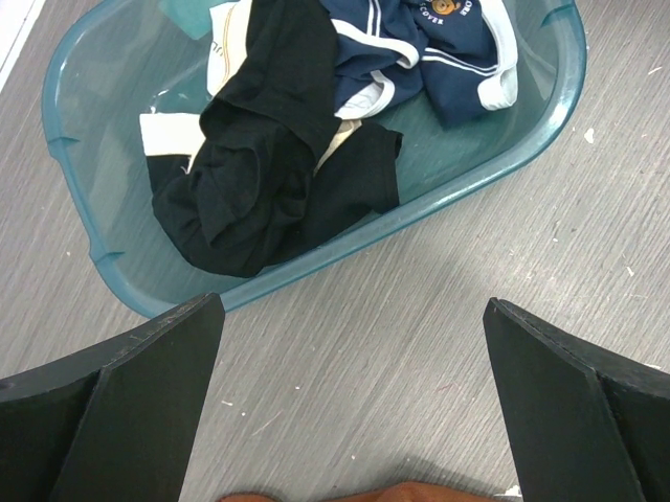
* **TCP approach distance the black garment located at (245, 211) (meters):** 0.119
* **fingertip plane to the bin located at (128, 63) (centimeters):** 27.5
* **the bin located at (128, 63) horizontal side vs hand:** left
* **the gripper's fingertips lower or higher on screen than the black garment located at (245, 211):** lower
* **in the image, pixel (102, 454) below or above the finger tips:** below
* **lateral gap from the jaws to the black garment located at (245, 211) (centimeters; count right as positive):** -6.7
